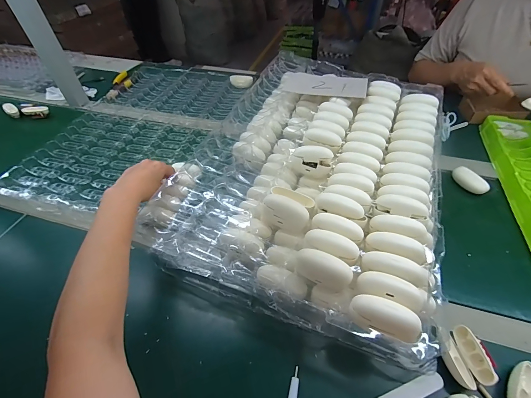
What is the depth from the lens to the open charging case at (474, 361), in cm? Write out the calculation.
Opposite edges: (454, 327), (492, 386)
Actual size across the line of sight ≈ 8.4 cm
Size in pixels = √((492 − 454)² + (386 − 327)²) = 70 px
Focal length ≈ 270 px
Depth = focal length × actual size ÷ size in pixels = 270 × 8.4 ÷ 70 = 32.4 cm
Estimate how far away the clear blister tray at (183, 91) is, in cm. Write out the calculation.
Opposite edges: (104, 100), (244, 90)
Actual size across the line of sight ≈ 41.9 cm
Size in pixels = √((244 − 104)² + (100 − 90)²) = 140 px
Depth = focal length × actual size ÷ size in pixels = 270 × 41.9 ÷ 140 = 80.8 cm
